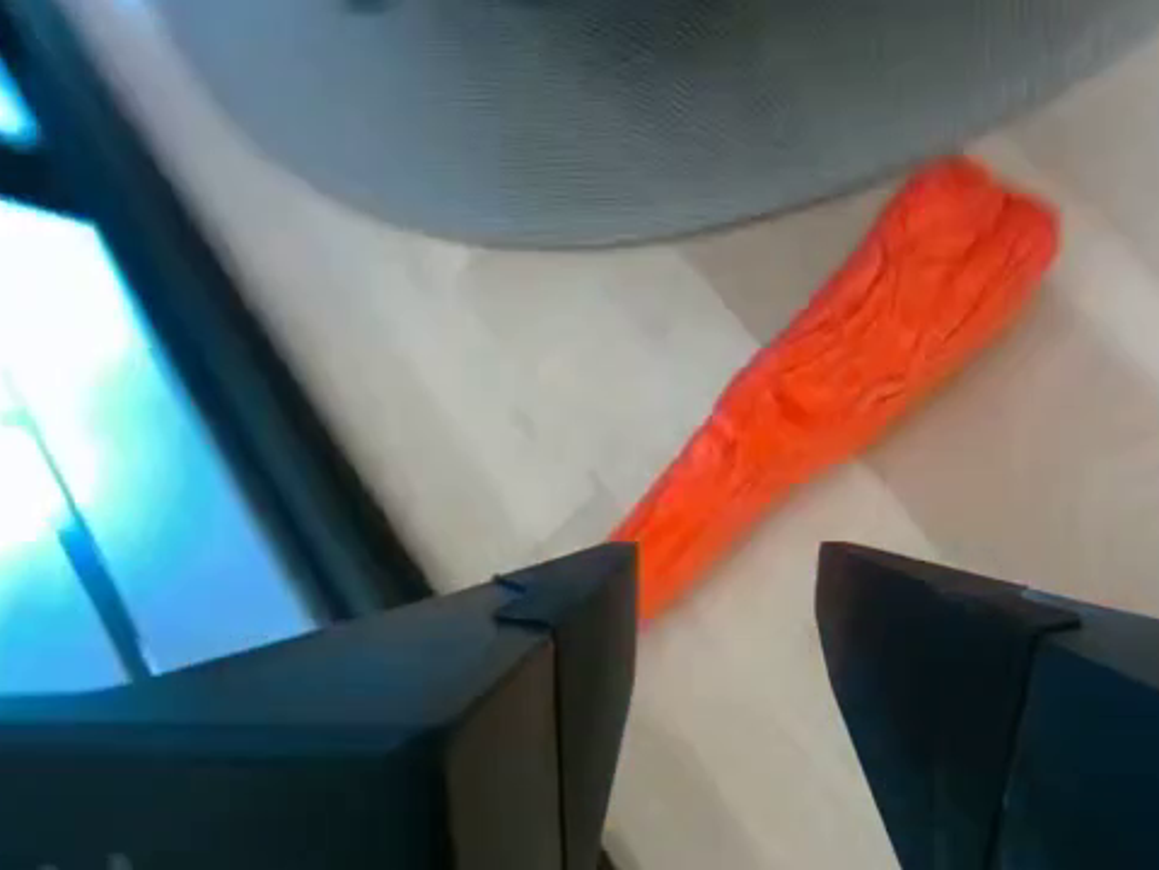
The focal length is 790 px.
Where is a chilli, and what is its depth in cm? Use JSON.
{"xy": [851, 385], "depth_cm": 14.7}
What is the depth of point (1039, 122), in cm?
14.5
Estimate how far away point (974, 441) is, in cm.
14.9
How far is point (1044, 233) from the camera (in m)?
0.129
